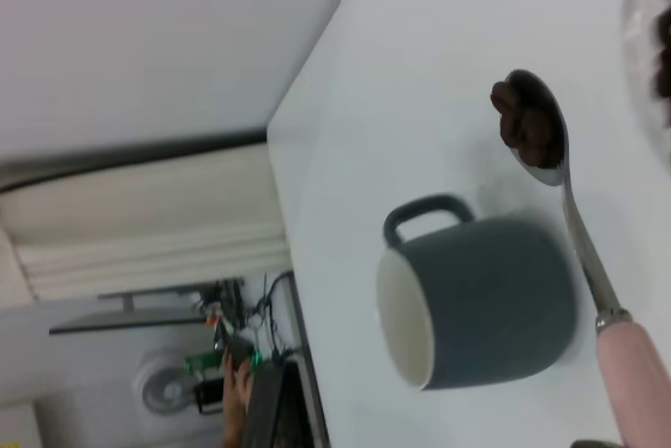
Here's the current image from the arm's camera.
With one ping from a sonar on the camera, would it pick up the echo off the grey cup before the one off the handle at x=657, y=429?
no

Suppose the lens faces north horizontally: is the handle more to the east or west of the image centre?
east

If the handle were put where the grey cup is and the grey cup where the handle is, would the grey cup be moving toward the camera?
yes

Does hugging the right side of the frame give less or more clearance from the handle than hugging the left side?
less

